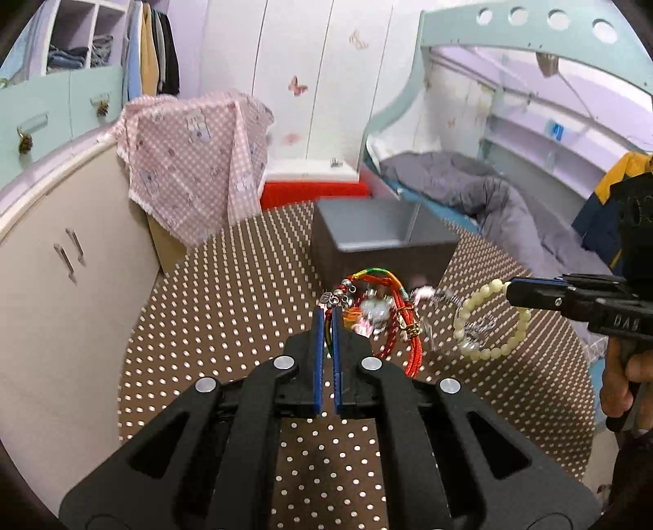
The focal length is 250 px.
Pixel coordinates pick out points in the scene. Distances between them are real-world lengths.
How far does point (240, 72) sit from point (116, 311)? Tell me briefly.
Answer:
About 140.3 cm.
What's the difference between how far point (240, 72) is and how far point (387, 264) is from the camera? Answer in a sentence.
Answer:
It's 92.6 cm farther away.
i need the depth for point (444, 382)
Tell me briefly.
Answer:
Around 6.2 cm.
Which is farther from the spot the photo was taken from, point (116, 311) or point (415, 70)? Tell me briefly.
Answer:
Point (415, 70).
